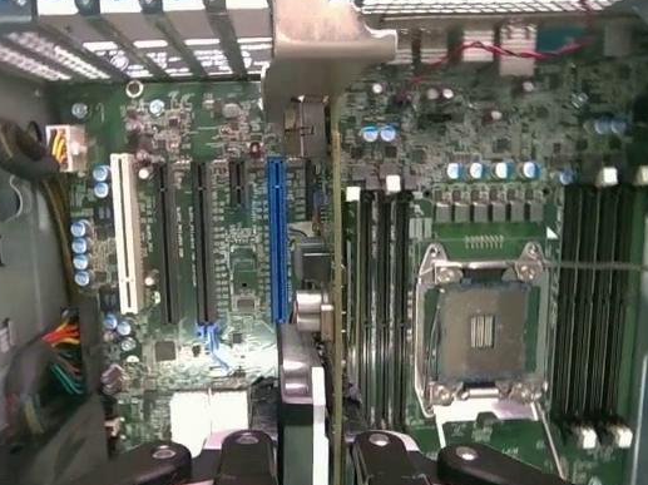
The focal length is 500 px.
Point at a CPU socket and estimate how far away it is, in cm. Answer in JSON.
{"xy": [481, 331], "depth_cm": 28.2}
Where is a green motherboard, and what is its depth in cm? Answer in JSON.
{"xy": [218, 132], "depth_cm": 26.8}
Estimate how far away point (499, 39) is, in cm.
23.4
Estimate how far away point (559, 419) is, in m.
0.288
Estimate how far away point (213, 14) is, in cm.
16.3
